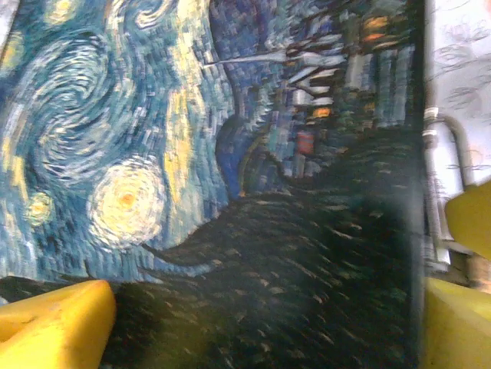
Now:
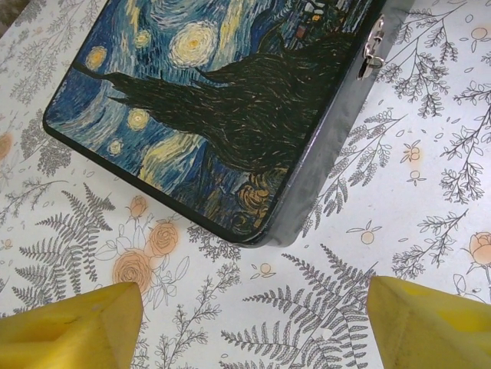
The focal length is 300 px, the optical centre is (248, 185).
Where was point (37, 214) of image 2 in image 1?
out of view
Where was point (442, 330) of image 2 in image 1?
on the gripper
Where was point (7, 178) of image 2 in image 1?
out of view
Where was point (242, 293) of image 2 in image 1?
out of view
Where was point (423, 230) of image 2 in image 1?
out of view
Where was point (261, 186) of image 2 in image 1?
out of view
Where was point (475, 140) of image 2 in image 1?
out of view
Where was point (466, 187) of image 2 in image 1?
out of view
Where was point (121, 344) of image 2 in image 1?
on the gripper
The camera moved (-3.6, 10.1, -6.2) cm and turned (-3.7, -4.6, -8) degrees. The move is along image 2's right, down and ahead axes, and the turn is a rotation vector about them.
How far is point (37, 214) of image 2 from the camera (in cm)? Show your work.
Match in image 1: out of view, so can't triangulate
Depth by eye ≈ 30.1 cm
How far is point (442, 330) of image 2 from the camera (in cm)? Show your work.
Match in image 1: it moves with the camera, so can't triangulate
Depth by eye ≈ 6.1 cm
